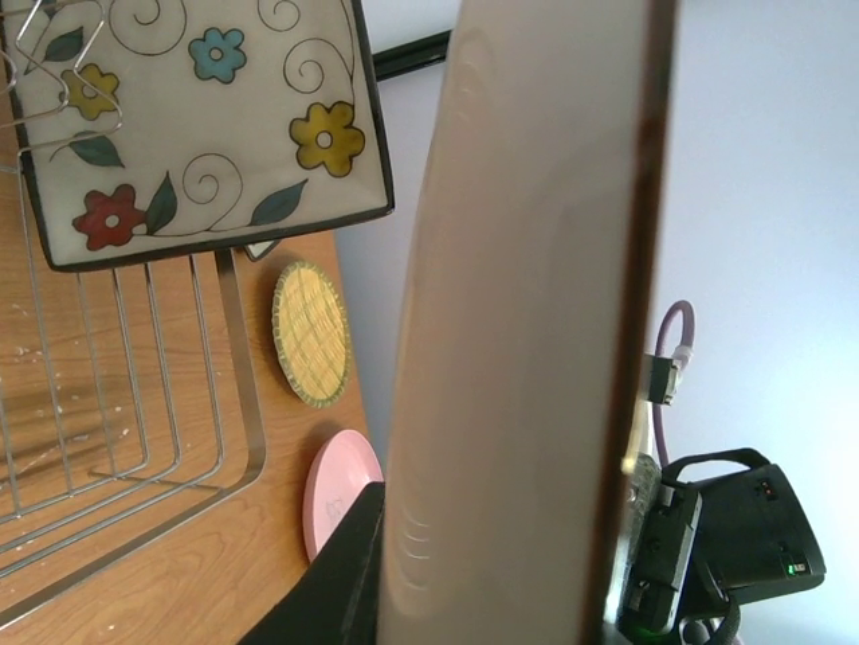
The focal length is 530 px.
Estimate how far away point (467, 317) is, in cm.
7.4
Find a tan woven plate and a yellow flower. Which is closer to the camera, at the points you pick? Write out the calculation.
Tan woven plate: pixel (309, 315), depth ≈ 65.5 cm
Yellow flower: pixel (326, 137), depth ≈ 32.9 cm
Depths: 32.9 < 65.5
Closer to the camera: yellow flower
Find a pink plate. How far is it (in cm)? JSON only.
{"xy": [344, 466], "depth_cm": 66.7}
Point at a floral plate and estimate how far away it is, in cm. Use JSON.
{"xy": [248, 141], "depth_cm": 32.6}
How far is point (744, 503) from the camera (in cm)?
27.9
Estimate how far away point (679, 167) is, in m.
0.714
